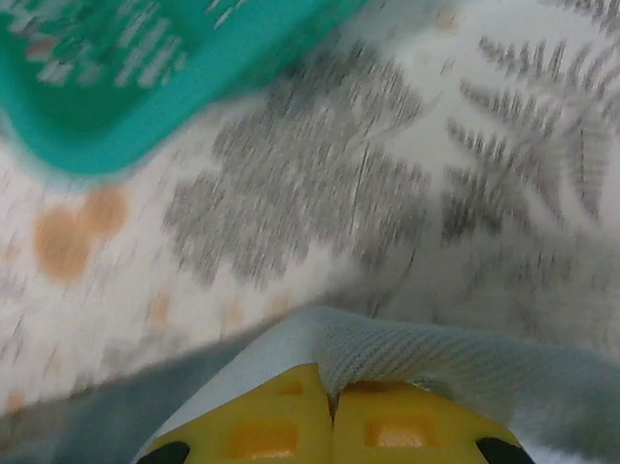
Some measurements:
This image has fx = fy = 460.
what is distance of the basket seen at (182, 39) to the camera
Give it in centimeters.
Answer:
about 22.2 centimeters
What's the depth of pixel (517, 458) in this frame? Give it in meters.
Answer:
about 0.059 meters
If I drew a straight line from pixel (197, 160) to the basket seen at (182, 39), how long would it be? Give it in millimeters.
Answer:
about 61 millimeters
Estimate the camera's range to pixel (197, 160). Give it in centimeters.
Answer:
about 24.6 centimeters
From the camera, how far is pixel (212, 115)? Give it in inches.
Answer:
about 9.4 inches
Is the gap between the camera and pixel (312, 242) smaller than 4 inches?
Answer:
no
